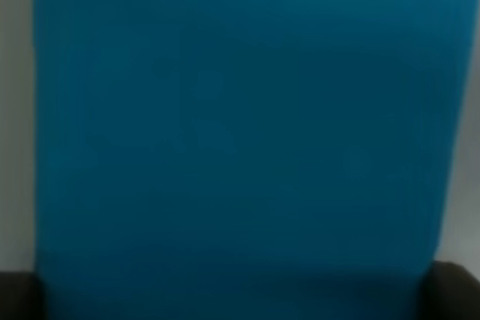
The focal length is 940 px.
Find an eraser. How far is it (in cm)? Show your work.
Position in the image: (245, 136)
Edge pixels: (36, 157), (452, 157)
Span in the image = 452 - 36 = 416 px
Real span: about 4.8 cm
Distance = focal length * real span / span in the image = 940 * 4.8 / 416 = 10.8 cm
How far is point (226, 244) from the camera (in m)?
0.110
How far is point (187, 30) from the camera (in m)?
0.104
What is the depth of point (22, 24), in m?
0.123
